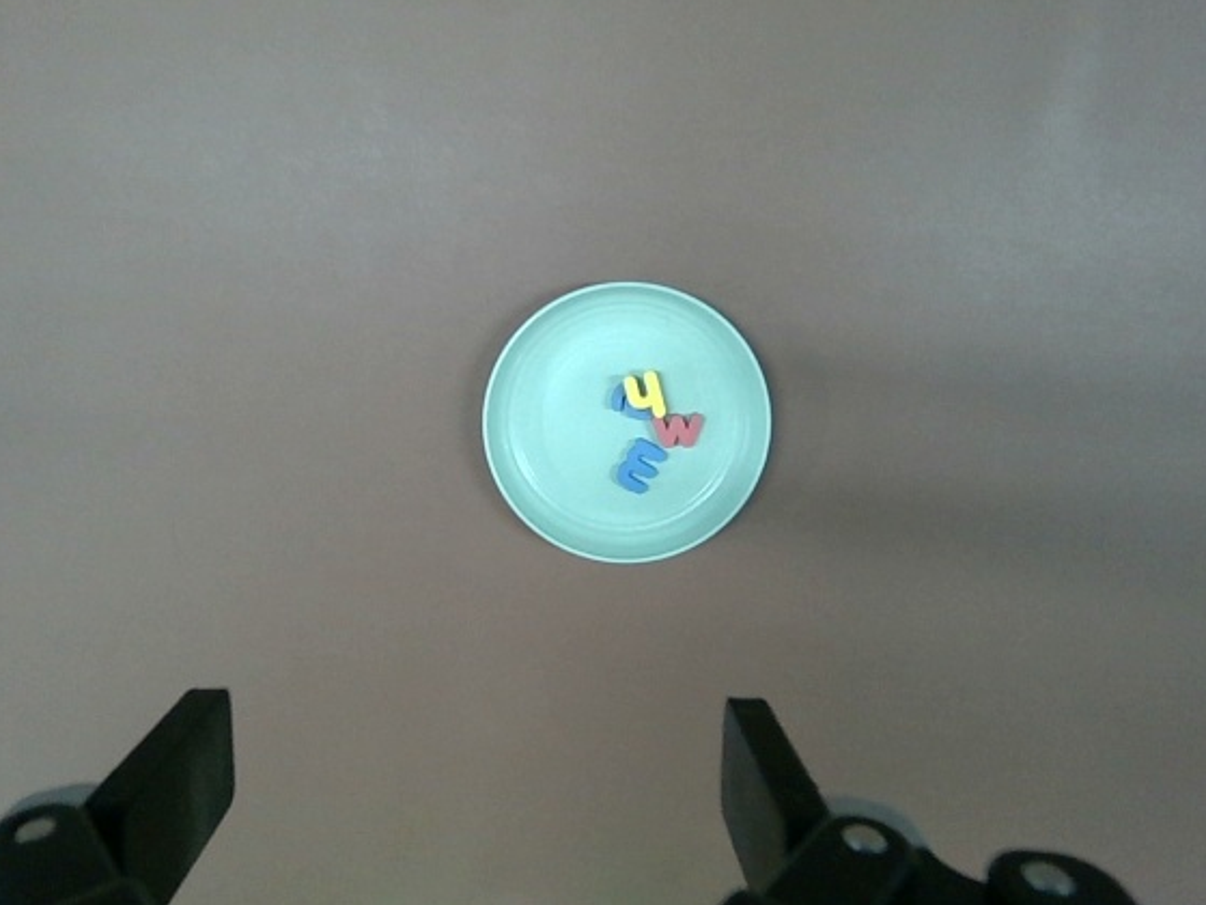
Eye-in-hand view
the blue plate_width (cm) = 20
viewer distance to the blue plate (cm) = 61
